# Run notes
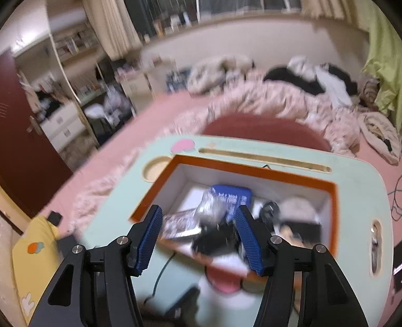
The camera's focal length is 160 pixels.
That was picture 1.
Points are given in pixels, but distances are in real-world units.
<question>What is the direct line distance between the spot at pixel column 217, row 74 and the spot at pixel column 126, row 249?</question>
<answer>49.8 inches</answer>
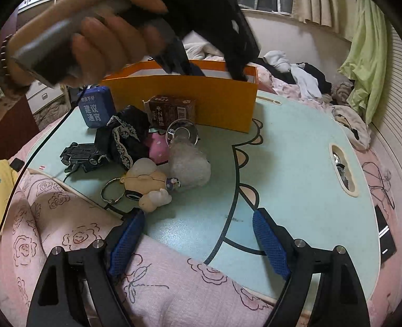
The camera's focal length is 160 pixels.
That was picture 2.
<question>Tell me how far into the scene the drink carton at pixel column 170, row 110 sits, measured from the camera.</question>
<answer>7.2 inches</answer>
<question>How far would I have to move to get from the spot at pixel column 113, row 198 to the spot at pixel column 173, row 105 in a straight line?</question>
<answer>4.7 inches</answer>
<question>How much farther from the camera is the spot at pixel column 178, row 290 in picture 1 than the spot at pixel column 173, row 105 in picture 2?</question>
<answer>1.5 inches</answer>
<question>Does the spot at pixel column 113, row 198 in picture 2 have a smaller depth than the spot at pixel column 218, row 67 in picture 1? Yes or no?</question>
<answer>yes</answer>
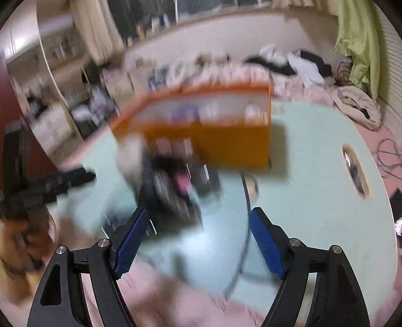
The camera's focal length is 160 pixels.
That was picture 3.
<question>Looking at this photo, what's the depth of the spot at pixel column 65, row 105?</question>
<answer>49.8 inches</answer>
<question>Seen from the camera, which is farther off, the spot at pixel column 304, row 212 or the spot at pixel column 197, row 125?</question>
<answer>the spot at pixel column 197, row 125</answer>
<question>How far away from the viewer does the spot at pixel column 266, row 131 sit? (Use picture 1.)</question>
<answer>22.5 inches</answer>
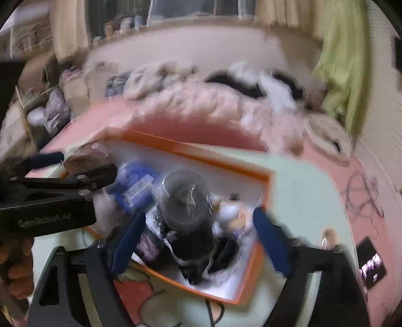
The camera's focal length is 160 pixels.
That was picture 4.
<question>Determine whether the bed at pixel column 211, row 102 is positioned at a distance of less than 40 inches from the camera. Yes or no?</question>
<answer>yes</answer>
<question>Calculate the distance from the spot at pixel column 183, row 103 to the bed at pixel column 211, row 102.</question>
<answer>3.9 inches</answer>
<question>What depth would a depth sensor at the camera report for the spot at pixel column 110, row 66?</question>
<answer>45.1 inches</answer>
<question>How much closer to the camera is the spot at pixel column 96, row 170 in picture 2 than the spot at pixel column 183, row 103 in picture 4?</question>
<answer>15.0 inches</answer>
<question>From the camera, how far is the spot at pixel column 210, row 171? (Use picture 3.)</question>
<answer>8.3 inches</answer>
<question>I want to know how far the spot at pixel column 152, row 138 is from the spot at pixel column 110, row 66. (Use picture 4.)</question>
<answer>58.8 inches</answer>
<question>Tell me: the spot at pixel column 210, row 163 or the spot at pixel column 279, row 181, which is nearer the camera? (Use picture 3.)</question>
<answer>the spot at pixel column 279, row 181</answer>
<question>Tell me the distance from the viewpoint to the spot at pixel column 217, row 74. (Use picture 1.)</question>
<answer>43.3 inches</answer>
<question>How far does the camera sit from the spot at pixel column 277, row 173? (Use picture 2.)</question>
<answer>6.0 inches</answer>
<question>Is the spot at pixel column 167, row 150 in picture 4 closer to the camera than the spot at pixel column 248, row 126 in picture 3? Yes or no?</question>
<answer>no</answer>
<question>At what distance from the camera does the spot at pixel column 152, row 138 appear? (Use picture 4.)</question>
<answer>8.4 inches</answer>
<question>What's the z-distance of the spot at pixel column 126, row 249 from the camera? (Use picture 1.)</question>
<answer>2.7 inches</answer>
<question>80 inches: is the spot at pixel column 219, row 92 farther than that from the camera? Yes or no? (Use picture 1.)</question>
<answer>no</answer>
